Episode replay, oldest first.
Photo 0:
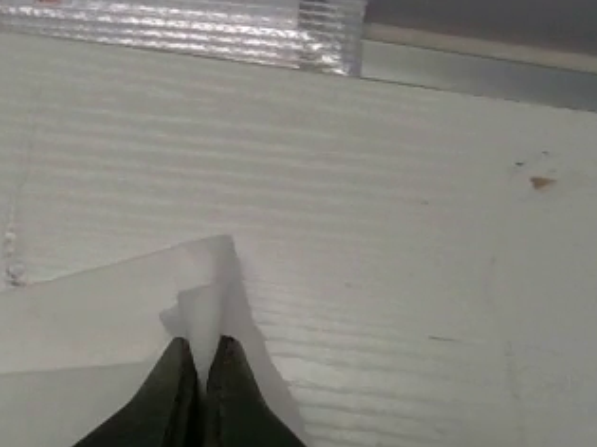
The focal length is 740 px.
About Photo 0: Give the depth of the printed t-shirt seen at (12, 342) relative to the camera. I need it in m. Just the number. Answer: 0.169
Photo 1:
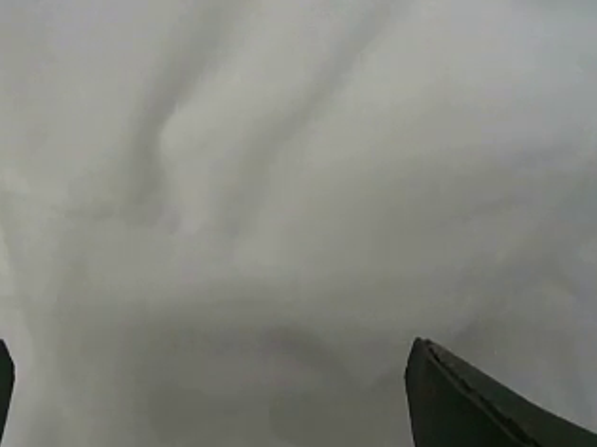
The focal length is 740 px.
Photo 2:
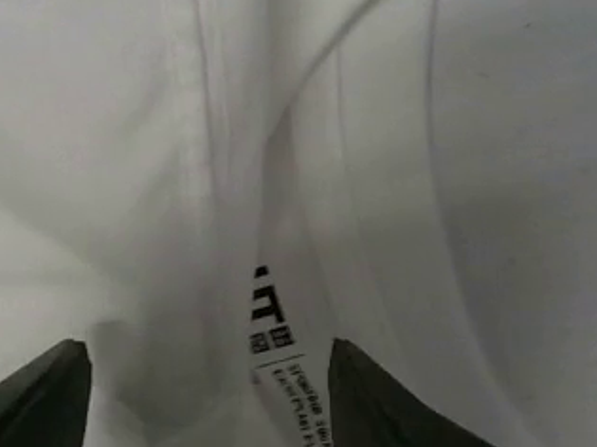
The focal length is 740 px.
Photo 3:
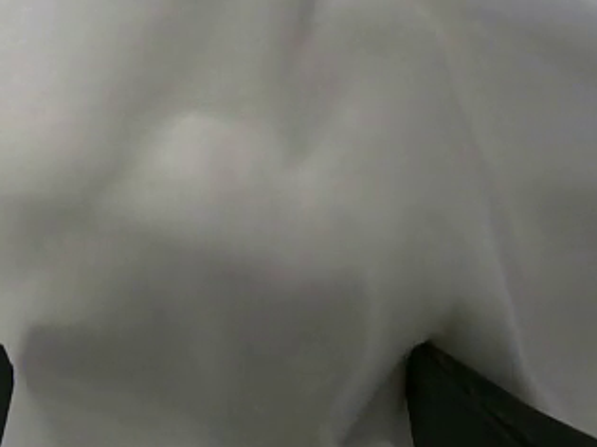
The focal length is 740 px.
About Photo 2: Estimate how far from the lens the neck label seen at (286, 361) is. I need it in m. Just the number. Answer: 0.178
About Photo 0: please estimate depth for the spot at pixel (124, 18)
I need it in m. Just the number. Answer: 0.202
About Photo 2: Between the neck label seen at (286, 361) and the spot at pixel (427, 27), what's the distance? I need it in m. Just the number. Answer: 0.081
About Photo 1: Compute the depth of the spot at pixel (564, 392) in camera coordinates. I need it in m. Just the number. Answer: 0.226
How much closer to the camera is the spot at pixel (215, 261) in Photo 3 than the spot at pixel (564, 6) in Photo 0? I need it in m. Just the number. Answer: 0.064
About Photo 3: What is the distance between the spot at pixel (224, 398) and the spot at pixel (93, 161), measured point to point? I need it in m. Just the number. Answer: 0.054
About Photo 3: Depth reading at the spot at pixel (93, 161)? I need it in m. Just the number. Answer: 0.143
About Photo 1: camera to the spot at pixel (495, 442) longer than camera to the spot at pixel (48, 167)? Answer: no
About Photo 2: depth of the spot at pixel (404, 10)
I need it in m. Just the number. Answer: 0.153
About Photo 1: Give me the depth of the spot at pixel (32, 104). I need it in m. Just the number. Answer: 0.220
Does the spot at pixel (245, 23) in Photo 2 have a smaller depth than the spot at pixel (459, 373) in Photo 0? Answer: yes
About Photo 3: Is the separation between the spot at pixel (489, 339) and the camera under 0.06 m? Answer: no
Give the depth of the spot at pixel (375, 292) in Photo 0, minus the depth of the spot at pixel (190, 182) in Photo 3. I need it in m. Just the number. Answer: 0.042
